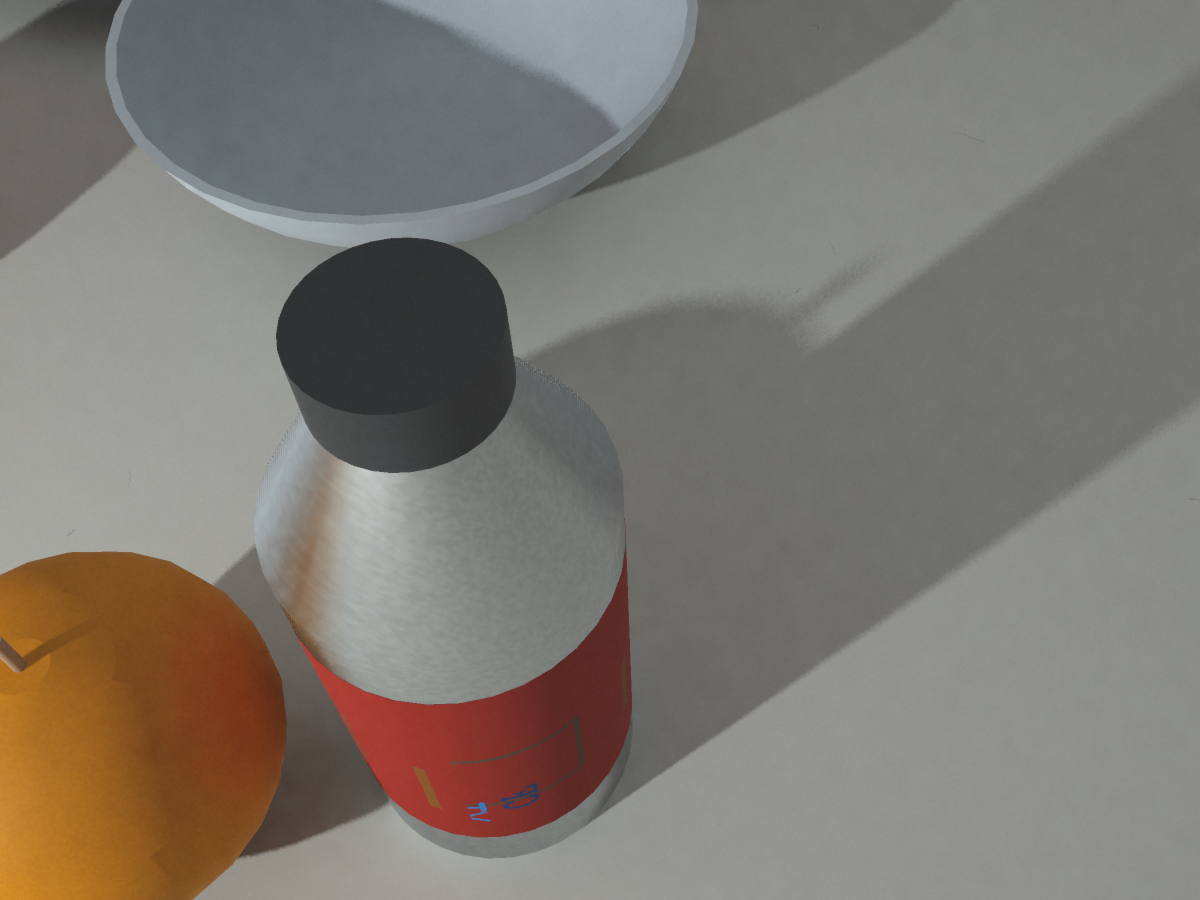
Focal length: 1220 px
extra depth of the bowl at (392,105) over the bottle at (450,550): 8.6 inches
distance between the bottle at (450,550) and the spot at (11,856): 4.0 inches
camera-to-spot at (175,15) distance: 14.6 inches
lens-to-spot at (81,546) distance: 12.0 inches
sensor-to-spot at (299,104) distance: 15.3 inches
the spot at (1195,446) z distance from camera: 12.2 inches
